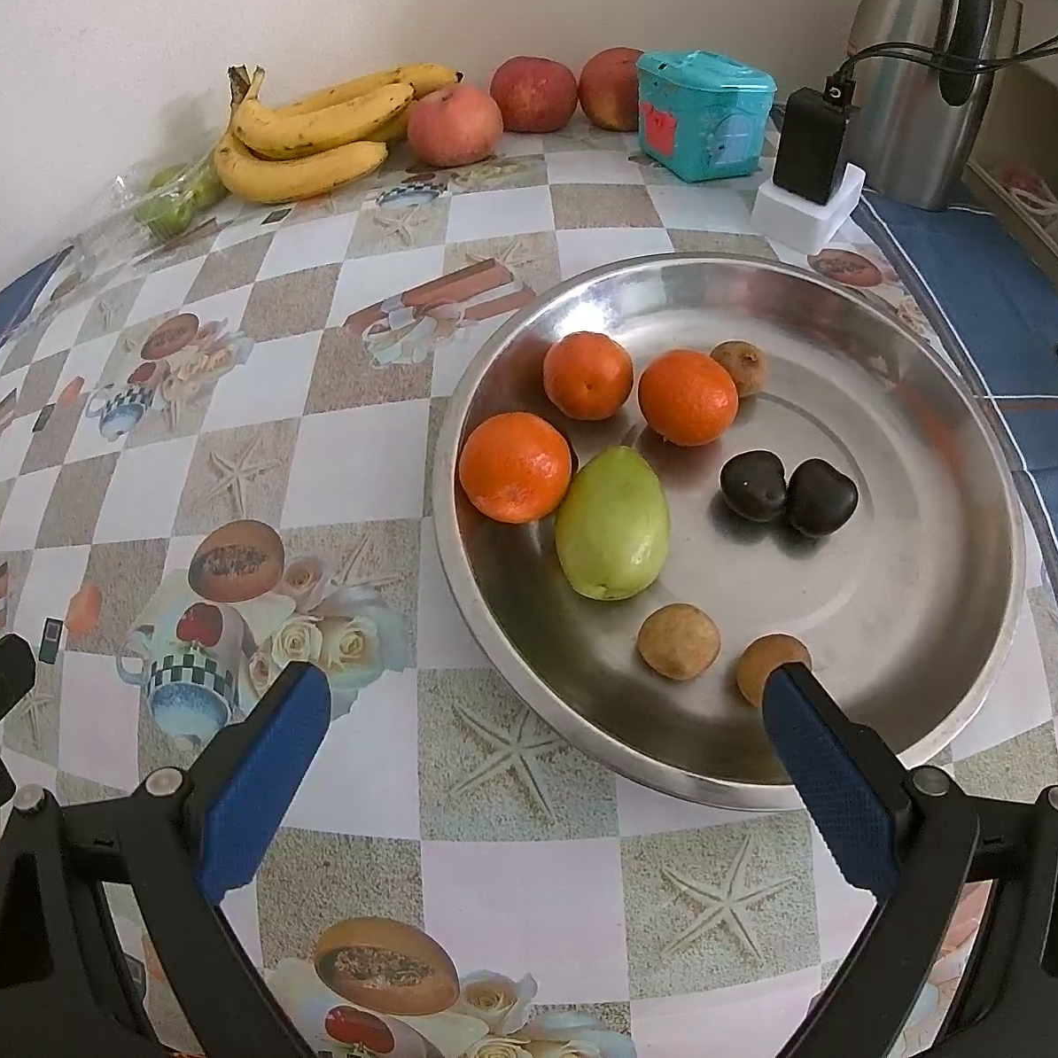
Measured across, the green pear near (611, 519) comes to 0.04 m.
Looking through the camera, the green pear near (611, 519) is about 0.17 m away.
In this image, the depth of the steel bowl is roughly 0.18 m.
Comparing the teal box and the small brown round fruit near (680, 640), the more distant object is the teal box.
